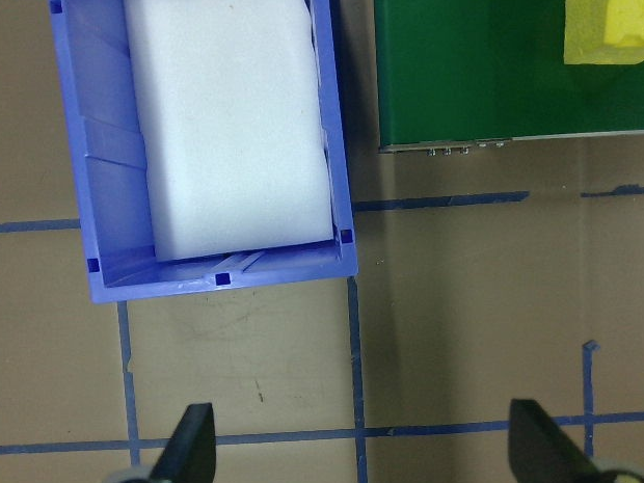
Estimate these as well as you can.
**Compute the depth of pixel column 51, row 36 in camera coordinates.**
Estimated at 48.1 cm.

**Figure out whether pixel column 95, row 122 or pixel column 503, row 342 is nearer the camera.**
Pixel column 95, row 122, I think.

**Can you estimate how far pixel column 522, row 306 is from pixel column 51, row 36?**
Just about 54.9 cm.

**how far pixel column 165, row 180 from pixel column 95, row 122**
About 9.1 cm.

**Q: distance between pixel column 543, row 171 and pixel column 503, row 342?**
They're about 17.7 cm apart.

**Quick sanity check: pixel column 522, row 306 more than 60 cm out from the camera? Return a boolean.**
False

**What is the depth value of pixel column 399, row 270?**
It's about 49.1 cm away.

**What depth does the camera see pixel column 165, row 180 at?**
About 45.2 cm.

